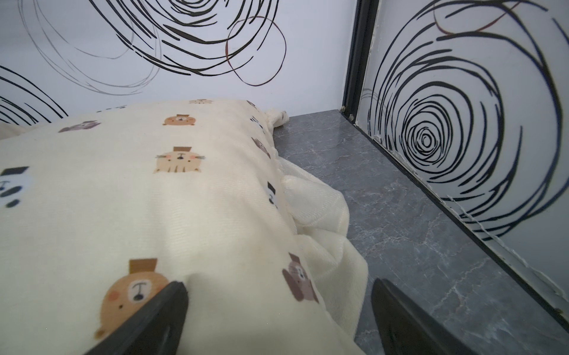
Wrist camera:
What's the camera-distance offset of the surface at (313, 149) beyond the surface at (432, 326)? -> The surface at (313, 149) is 285 mm farther back.
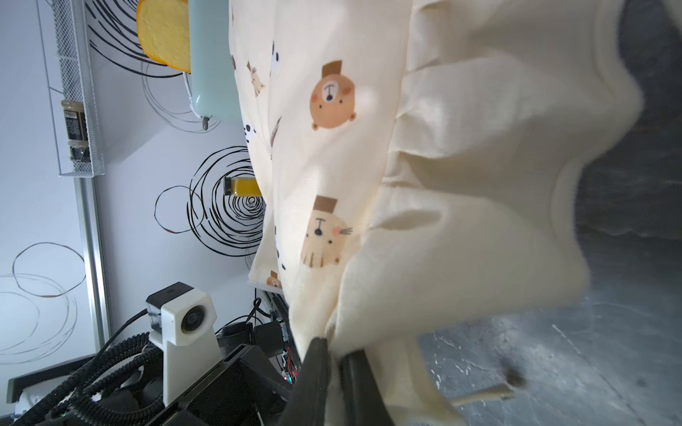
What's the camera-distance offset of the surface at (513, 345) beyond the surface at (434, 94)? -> The surface at (513, 345) is 73 mm farther back.
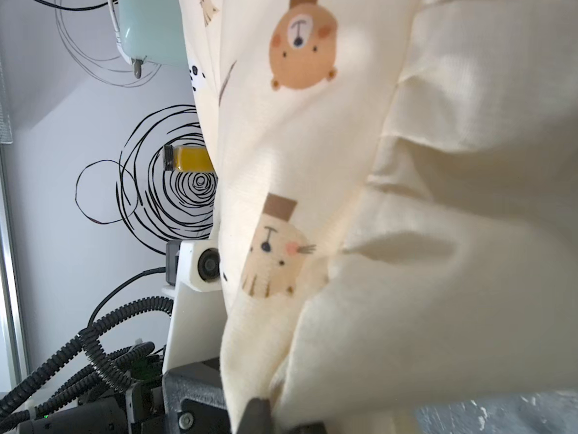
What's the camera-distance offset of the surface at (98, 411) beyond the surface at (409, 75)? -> The surface at (98, 411) is 135 mm farther back.
